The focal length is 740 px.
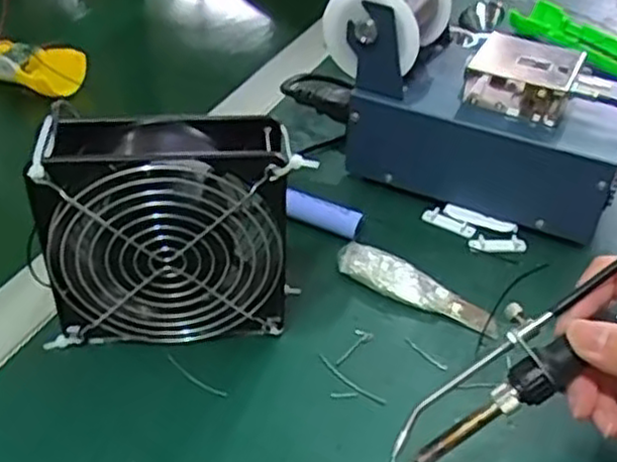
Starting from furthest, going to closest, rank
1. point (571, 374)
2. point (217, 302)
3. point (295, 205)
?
point (295, 205) > point (217, 302) > point (571, 374)

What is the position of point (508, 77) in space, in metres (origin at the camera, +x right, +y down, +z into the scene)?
(0.132, -0.102, 0.491)

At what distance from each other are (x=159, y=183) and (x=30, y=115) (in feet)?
1.18

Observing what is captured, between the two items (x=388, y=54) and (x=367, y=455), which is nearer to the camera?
(x=367, y=455)

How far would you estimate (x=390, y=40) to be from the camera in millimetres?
474

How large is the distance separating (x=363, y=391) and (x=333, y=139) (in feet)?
0.76

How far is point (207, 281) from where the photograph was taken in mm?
390

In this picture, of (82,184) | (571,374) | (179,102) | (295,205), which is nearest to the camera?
(571,374)

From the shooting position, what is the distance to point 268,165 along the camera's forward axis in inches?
13.93

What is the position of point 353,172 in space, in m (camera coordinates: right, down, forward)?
(0.033, -0.042, 0.540)

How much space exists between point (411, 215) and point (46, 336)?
0.809ft

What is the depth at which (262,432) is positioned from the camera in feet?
1.22

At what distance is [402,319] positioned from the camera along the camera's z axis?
43.6cm

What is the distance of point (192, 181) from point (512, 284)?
22.0cm

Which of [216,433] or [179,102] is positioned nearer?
[216,433]

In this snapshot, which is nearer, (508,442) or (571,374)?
(571,374)

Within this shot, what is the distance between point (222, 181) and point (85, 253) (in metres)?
0.08

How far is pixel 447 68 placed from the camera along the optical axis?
0.53 m

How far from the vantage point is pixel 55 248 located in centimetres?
36.8

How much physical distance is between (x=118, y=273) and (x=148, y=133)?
0.07 meters

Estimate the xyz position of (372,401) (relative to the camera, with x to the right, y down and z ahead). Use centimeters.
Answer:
(3.4, 9.1, 39.1)

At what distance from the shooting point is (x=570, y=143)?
45.5 cm

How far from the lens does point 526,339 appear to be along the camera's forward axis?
32.5 centimetres
